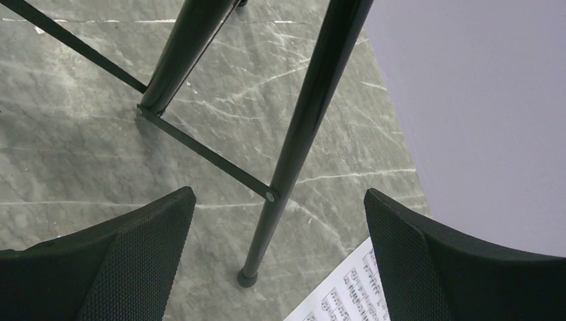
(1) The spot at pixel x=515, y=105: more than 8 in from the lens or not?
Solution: yes
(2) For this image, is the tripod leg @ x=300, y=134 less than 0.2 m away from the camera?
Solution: yes
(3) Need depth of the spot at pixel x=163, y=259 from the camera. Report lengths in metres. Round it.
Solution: 0.11 m
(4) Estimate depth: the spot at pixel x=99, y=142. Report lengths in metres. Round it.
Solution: 0.24 m
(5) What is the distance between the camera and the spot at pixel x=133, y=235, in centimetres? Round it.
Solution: 9 cm
